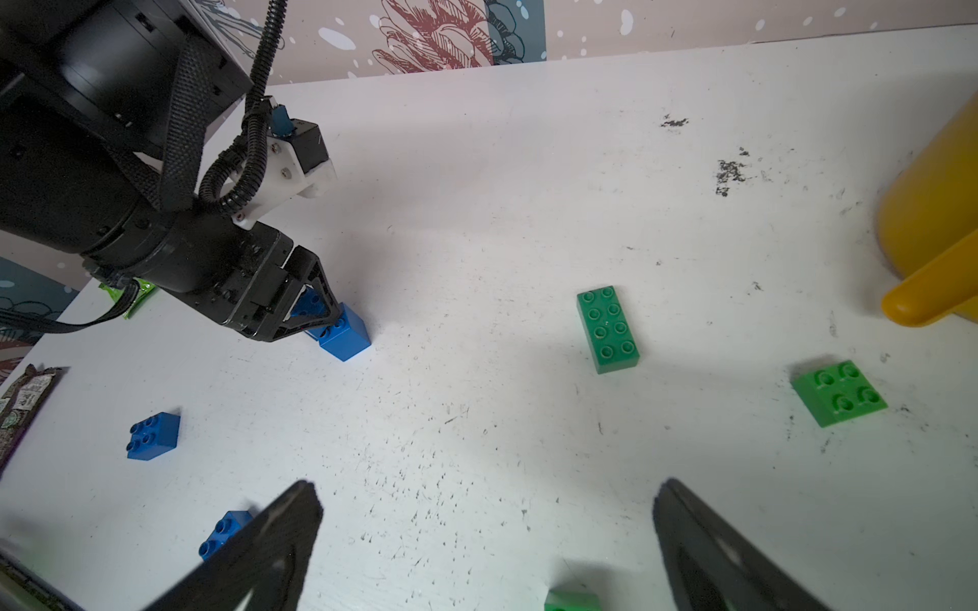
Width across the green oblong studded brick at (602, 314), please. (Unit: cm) About 3.3 cm.
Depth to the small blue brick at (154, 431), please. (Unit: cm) About 33.1 cm.
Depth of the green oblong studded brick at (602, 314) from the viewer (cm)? About 28.6 cm.
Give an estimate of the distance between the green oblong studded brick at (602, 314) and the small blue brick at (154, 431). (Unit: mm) About 434 mm.
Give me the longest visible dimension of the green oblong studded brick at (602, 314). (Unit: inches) About 2.6 in.
